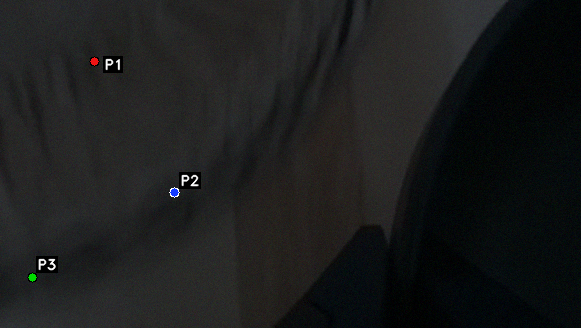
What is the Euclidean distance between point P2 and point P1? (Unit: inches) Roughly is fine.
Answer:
2 inches
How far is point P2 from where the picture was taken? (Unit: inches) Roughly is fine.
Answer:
7 inches
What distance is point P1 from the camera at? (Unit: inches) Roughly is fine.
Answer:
8 inches
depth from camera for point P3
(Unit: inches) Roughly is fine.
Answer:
7 inches
